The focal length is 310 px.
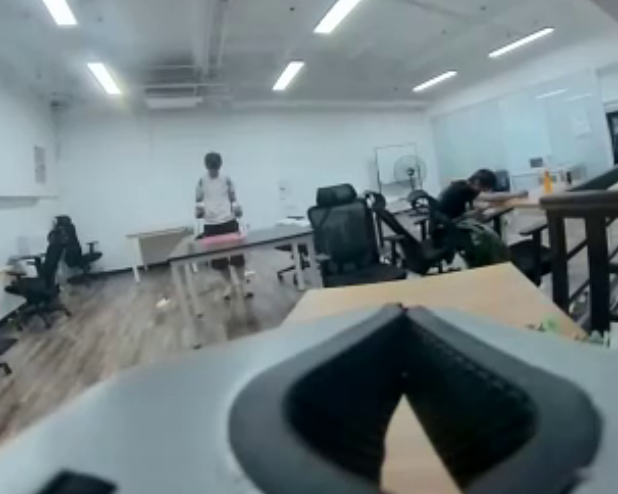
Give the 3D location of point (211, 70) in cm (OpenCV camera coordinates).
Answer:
(-183.7, -285.1, 480.7)

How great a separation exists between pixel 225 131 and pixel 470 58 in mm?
4718

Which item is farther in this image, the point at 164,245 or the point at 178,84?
the point at 164,245

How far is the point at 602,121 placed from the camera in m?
3.018

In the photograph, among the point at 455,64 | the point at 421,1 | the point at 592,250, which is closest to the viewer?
the point at 592,250

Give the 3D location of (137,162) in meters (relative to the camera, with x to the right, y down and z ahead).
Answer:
(-2.926, -1.240, 5.055)

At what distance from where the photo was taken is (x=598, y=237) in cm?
65.6

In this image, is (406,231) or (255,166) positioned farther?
(255,166)

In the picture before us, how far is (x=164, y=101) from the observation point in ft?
15.436

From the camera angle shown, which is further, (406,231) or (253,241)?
(253,241)

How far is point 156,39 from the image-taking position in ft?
11.940

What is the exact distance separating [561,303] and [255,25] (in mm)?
4763

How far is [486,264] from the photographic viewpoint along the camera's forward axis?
1.683m

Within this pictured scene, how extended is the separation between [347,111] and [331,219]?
3876mm

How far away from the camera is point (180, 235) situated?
5.465 metres

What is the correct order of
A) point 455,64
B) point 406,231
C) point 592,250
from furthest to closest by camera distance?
point 455,64 → point 406,231 → point 592,250

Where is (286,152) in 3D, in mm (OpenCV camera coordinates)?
(-453, -1672, 5500)

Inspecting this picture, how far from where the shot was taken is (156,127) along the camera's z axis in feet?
16.501

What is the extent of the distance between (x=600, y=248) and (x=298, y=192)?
5.179 metres

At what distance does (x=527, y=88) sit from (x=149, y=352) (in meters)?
6.143

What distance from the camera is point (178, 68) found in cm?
462.0

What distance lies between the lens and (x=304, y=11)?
3.431 metres

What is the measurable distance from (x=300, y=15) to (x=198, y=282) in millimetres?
3939
